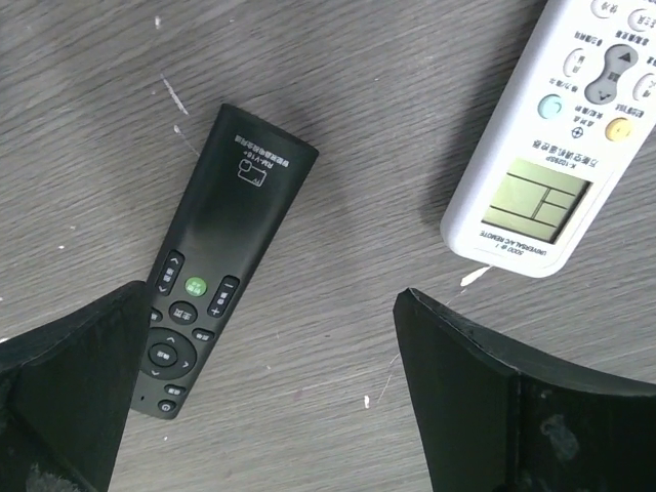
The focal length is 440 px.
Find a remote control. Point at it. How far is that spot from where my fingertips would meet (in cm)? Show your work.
Where the fingertips would meet: pixel (271, 297), depth: about 14.9 cm
Remote control: pixel (614, 50), depth: about 13.8 cm
Ahead = object depth - fingertip depth = 13.8 - 14.9 = -1.1 cm
Right of the fingertips: about 10.8 cm
Down from the fingertips: about -7.9 cm
Distance = sqrt(ahead^2 + right^2 + down^2) = sqrt((-1.1)^2 + 10.8^2 + (-7.9)^2) = 13.4 cm
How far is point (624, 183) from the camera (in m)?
0.177
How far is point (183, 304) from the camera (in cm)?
18.9
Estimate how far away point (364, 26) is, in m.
0.156
